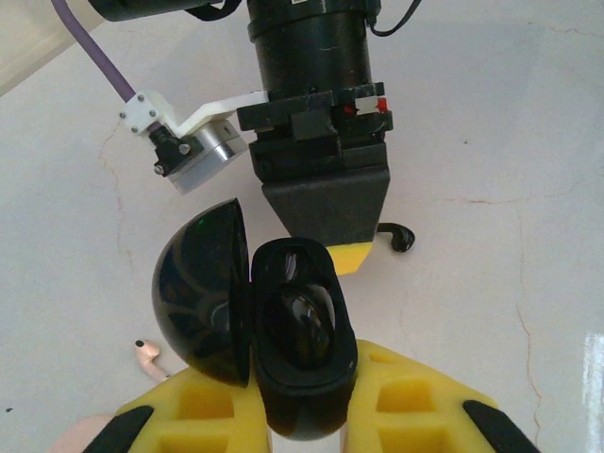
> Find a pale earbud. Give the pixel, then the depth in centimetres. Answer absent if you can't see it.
(146, 354), 21.8 cm
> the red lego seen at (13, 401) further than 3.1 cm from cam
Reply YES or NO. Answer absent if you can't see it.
absent
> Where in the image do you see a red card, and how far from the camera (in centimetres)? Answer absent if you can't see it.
absent
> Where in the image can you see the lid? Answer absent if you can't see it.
(199, 292)
